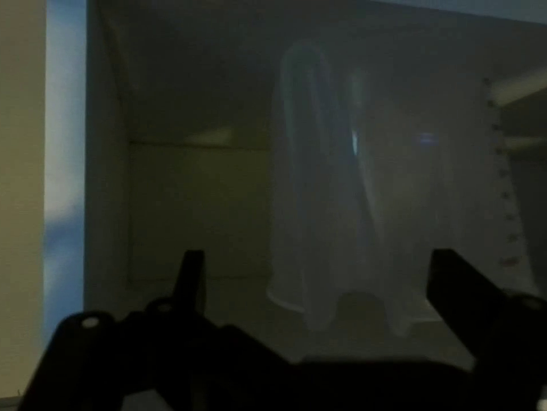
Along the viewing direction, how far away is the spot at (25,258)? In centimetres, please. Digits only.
48.3
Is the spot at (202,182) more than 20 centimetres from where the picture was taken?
yes
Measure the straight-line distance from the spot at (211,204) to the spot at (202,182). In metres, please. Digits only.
0.030
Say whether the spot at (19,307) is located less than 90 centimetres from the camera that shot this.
yes
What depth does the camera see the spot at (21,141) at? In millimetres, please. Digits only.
480
